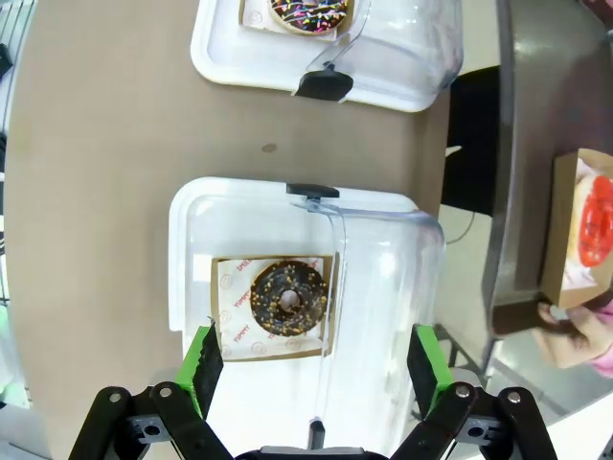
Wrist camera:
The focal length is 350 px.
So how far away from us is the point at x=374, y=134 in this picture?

42.1 cm

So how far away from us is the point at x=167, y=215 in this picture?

38.3 cm

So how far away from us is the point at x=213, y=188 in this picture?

36.4 cm

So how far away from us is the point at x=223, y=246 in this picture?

39.2 cm

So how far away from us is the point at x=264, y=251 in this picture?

40.2 cm

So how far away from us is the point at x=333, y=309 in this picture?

41.3 cm

